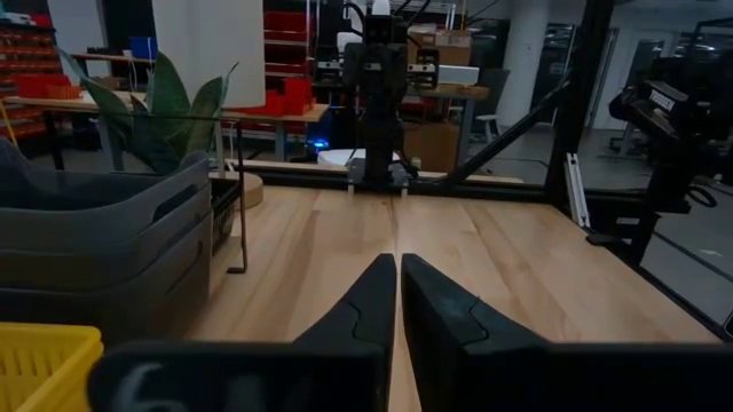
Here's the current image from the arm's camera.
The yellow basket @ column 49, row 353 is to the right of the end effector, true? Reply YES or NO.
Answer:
NO.
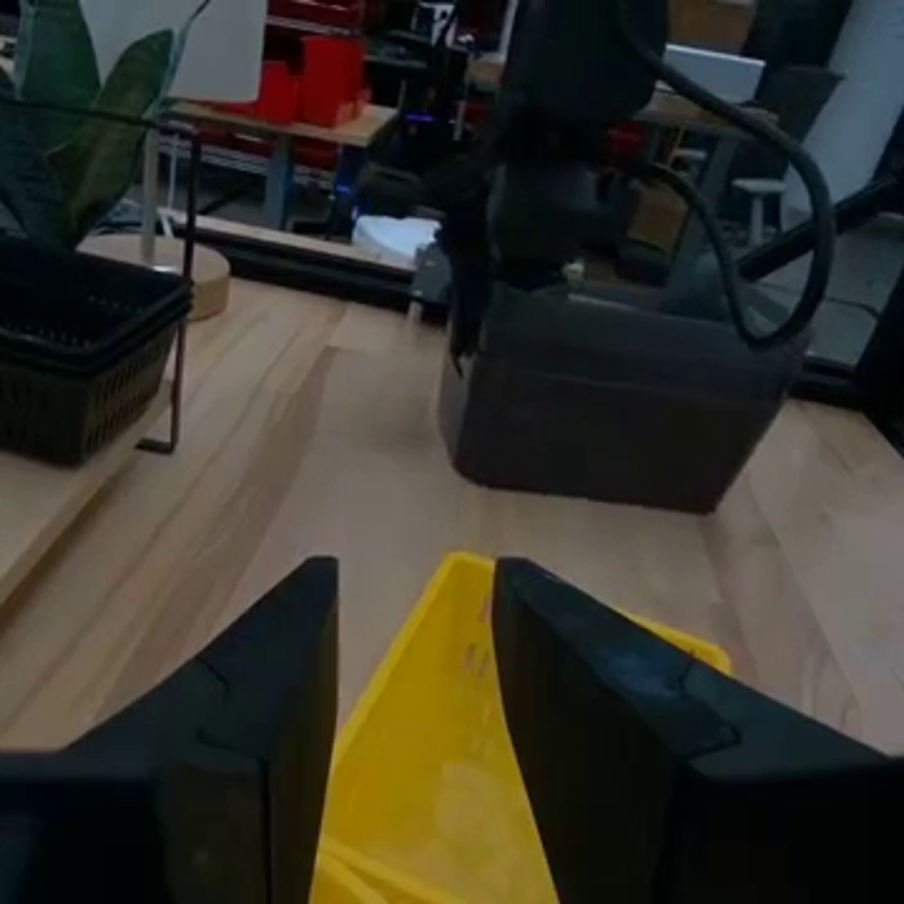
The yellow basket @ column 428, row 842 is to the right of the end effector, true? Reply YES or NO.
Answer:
YES.
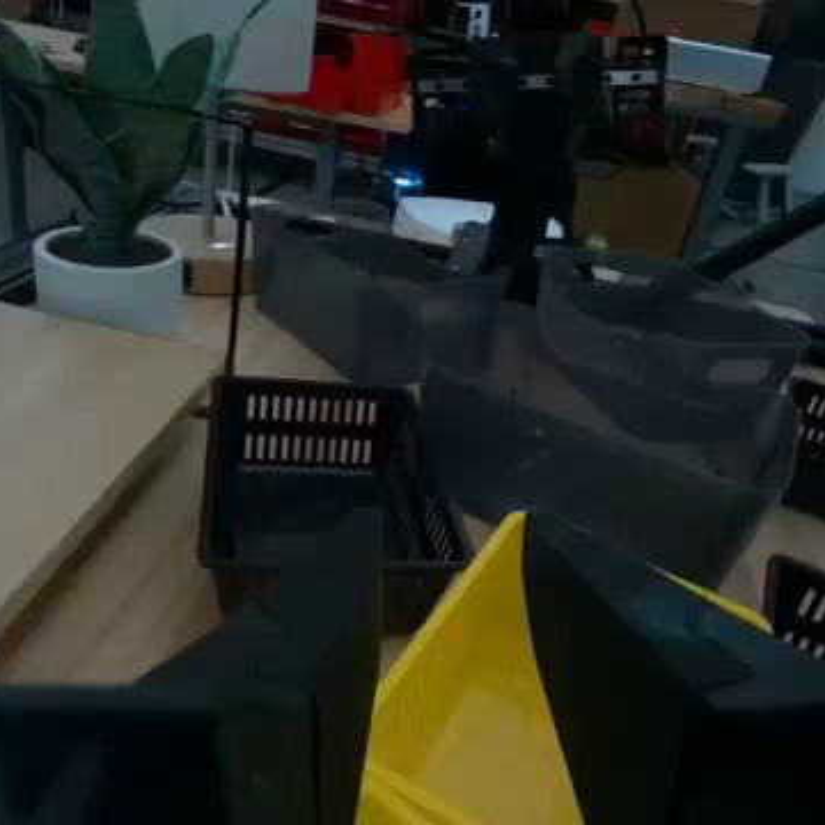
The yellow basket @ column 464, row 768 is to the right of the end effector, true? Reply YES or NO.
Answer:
YES.
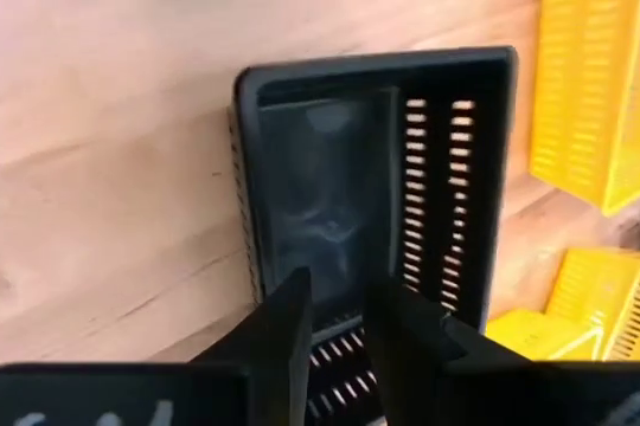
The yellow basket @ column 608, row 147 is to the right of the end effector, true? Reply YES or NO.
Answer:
YES.
